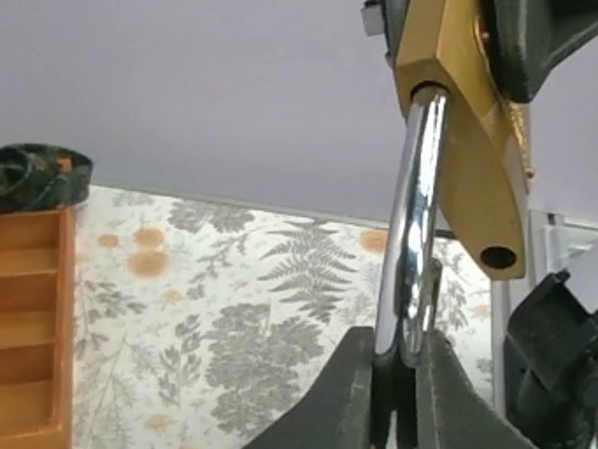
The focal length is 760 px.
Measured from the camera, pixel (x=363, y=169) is 34.6 inches away.
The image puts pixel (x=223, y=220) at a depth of 32.7 inches.
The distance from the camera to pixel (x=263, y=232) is 32.3 inches.
